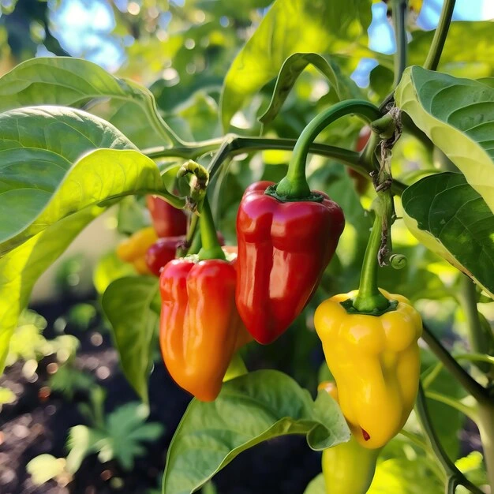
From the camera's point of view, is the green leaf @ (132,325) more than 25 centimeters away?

yes

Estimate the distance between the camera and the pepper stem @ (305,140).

The depth is 37.2 centimeters.

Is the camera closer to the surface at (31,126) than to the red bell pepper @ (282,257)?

yes

